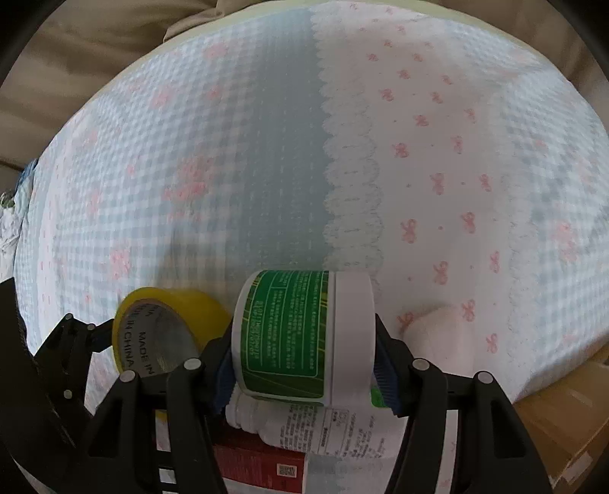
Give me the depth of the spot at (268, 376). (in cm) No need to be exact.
8 cm
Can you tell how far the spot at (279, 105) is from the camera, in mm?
153 mm
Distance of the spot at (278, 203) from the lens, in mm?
144 mm
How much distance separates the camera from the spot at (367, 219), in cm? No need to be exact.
13 cm
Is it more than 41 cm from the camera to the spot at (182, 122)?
no
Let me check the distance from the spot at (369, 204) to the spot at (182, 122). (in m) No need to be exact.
0.18 m
